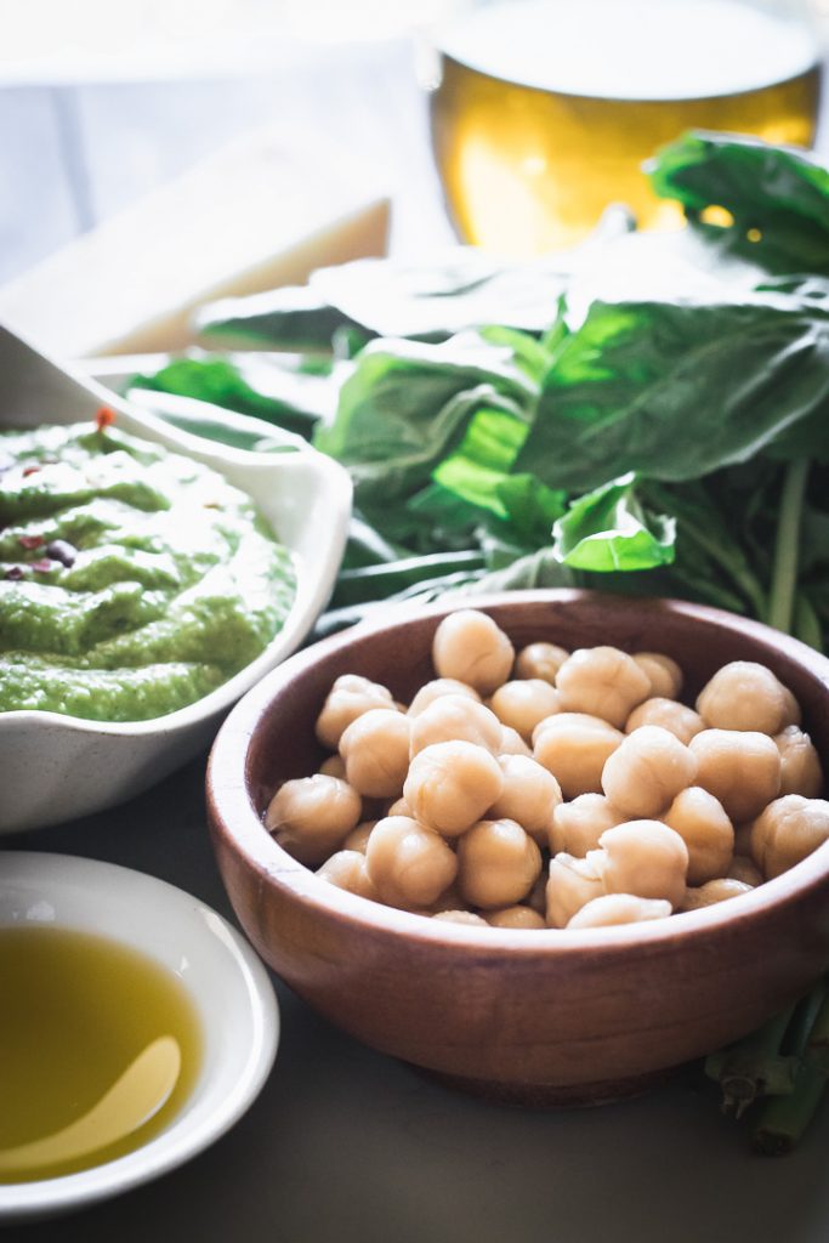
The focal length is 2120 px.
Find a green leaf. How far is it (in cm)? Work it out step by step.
Pixel: (418, 410)
Opposite edges: (339, 460), (510, 351)
Apparent span = √((510 - 339)² + (460 - 351)²) = 203 px
True span ≈ 3.5 cm
Distance = focal length × true span / apparent span = 2120 × 3.5 / 203 = 36.6 cm
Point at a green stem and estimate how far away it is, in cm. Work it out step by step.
Pixel: (788, 546)
Opposite edges: (778, 629), (798, 459)
Apparent span = √((798 - 778)² + (629 - 459)²) = 171 px
True span ≈ 2.7 cm
Distance = focal length × true span / apparent span = 2120 × 2.7 / 171 = 33.5 cm
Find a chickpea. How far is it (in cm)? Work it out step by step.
Pixel: (453, 785)
Opposite edges: (412, 810), (498, 761)
Apparent span = √((498 - 412)² + (810 - 761)²) = 99 px
True span ≈ 1.3 cm
Distance = focal length × true span / apparent span = 2120 × 1.3 / 99 = 27.8 cm
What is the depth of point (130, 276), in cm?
46.2
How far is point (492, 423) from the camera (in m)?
0.35
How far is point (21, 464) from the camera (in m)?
0.34
